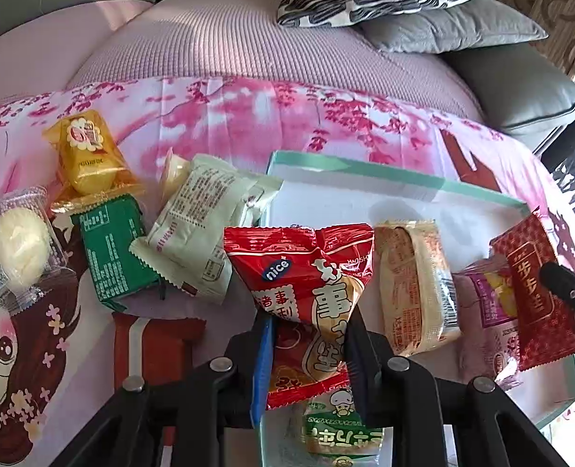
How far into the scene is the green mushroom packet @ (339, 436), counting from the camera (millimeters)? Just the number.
121
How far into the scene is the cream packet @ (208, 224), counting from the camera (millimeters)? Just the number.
157
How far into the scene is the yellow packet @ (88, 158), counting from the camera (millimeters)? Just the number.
166
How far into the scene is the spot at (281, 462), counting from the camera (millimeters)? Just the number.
118
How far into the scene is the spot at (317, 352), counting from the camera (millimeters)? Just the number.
106
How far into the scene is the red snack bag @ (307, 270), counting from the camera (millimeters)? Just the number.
108
